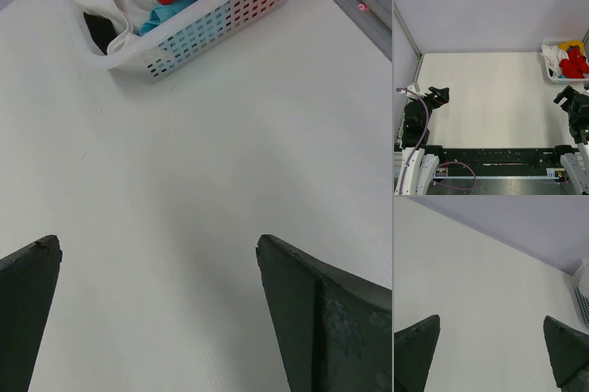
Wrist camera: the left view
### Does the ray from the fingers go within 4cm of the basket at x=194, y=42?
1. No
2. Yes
1

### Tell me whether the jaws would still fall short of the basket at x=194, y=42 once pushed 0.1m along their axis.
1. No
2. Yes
2

